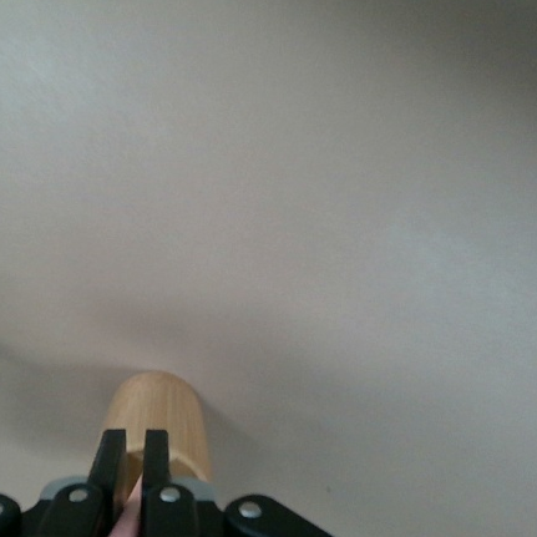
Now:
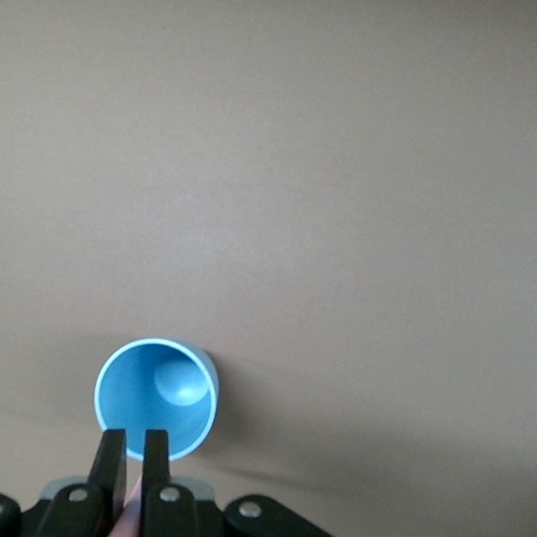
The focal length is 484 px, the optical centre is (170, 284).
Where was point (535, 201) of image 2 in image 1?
[58, 98]
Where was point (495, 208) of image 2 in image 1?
[22, 97]
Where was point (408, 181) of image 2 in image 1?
out of view
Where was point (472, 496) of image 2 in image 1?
out of view
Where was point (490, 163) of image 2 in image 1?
[25, 48]
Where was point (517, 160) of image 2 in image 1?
[51, 51]
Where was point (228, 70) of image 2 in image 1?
out of view
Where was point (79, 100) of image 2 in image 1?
out of view
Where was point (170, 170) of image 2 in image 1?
out of view
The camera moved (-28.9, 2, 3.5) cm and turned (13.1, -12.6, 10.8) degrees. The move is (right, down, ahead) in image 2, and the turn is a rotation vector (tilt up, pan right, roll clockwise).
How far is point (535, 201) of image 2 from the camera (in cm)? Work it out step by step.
Match in image 1: (58, 98)
Lens distortion: small
Without the rotation = (58, 98) rotated by (-13.1, 12.6, -10.8) degrees = (149, 232)
Disparity in x = 149 − 535 = -386 px
Pixels from centre = 149 − 170 = -21 px
Depth = (focal length × move right − pixels from centre × move ahead) / disparity = (484 × (-28.9) − (-21) × 3.5) / (-386) = (-13987.6 − (-73.5)) / (-386) = -13914.1 / (-386) = 36.0 cm
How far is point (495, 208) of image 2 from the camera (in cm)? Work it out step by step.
Match in image 1: (22, 97)
Lens distortion: small
Without the rotation = (22, 97) rotated by (-13.1, 12.6, -10.8) degrees = (118, 239)
Disparity in x = 118 − 495 = -377 px
Pixels from centre = 118 − 170 = -52 px
Depth = (focal length × move right − pixels from centre × move ahead) / disparity = (484 × (-28.9) − (-52) × 3.5) / (-377) = (-13987.6 − (-182)) / (-377) = -13805.6 / (-377) = 36.6 cm
